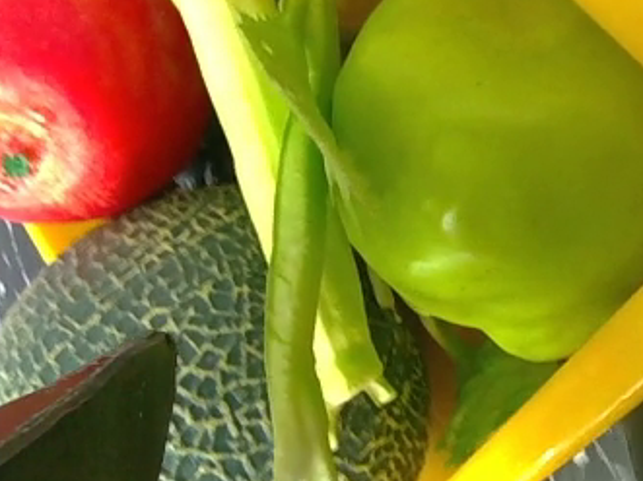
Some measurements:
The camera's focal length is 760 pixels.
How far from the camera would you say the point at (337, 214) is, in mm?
147 millimeters
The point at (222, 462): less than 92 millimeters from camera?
no
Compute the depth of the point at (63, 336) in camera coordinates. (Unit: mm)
182 millimeters
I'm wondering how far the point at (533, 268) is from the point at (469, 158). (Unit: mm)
21 millimeters
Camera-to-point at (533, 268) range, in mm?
122 millimeters
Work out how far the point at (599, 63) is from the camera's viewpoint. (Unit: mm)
116 millimeters
